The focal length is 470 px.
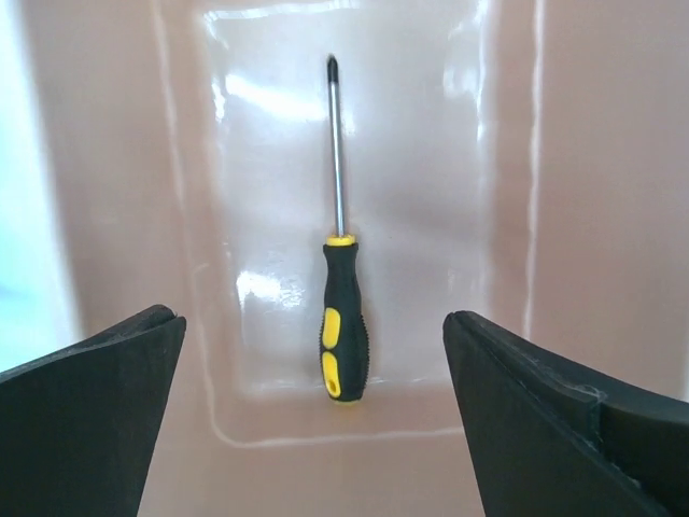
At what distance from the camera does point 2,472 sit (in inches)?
2.55

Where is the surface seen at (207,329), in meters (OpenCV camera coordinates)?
(-0.086, 0.044, 0.287)

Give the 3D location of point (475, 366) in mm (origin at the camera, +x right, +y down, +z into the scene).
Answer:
(34, 28, 123)

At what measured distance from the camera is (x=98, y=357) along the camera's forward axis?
9.6 cm

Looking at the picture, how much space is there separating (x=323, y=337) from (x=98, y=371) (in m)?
0.185

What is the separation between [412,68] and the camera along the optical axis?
252 millimetres

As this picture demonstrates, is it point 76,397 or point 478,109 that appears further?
point 478,109

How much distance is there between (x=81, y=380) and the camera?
0.087m

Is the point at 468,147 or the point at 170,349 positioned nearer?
the point at 170,349

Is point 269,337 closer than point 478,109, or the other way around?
point 478,109

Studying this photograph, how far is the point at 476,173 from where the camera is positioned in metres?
0.267

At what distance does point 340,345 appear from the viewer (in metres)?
0.270

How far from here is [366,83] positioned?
25.3cm

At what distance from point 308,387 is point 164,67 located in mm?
209

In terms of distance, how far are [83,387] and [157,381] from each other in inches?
1.65

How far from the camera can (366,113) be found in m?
0.257

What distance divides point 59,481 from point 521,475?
88mm

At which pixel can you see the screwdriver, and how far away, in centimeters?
(338, 239), 26.4 centimeters
